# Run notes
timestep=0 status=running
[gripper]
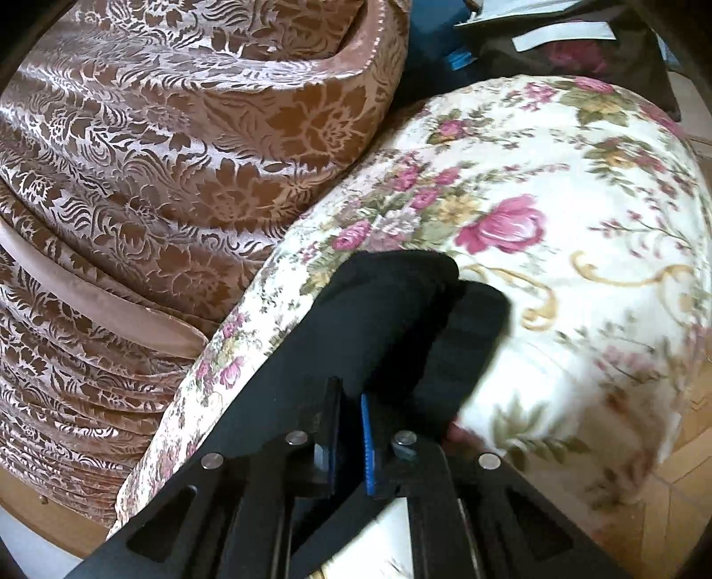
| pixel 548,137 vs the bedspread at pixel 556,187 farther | pixel 548,137 |
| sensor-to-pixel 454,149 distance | 27.1 cm |
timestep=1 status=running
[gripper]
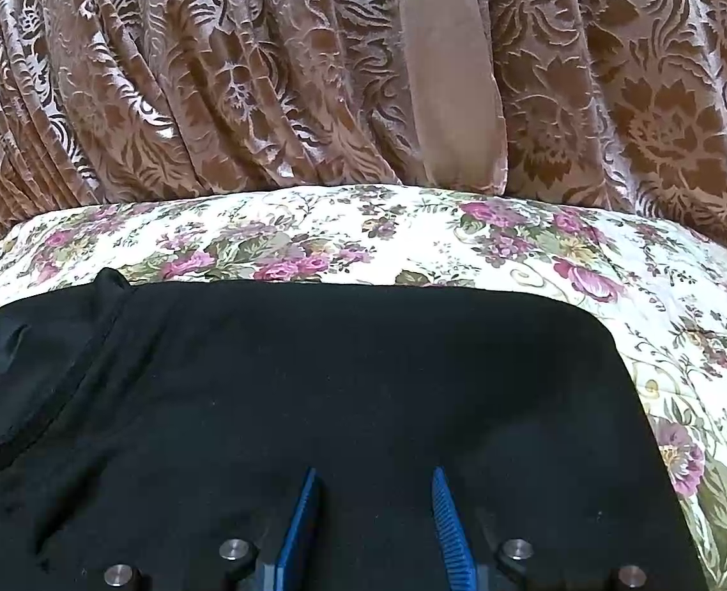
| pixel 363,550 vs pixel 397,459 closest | pixel 363,550 |
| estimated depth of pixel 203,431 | 13.5 cm |
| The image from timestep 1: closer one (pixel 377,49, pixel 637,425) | pixel 637,425 |
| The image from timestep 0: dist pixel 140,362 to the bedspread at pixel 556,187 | 76.8 cm |
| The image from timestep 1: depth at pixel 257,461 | 12.5 cm |
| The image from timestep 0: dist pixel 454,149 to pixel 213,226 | 49.9 cm |
